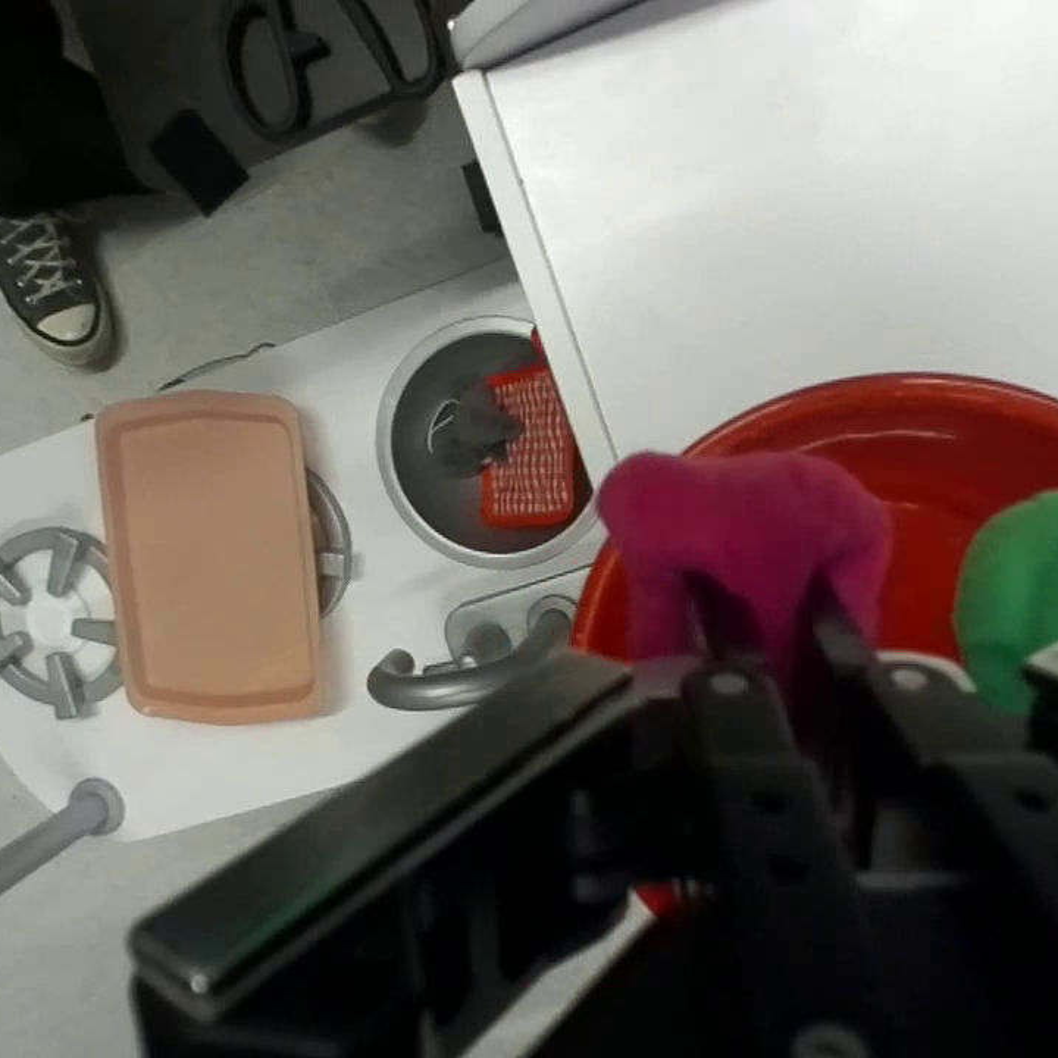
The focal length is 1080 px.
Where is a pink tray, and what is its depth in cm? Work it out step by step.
Pixel: (218, 559)
Endpoints: (199, 392), (231, 725)
Size in the image = sqrt((231 - 199)^2 + (725 - 392)^2) = 335 px
Physical size ≈ 23.0 cm
Distance = focal length * physical size / size in the image = 1080 * 23.0 / 335 = 74.1 cm
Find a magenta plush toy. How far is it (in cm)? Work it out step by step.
Pixel: (754, 516)
Endpoints: (625, 569), (886, 569)
Size in the image = 886 - 625 = 261 px
Physical size ≈ 4.2 cm
Distance = focal length * physical size / size in the image = 1080 * 4.2 / 261 = 17.4 cm
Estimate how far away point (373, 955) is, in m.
0.088
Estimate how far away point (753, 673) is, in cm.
13.0
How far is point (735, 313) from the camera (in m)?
0.300
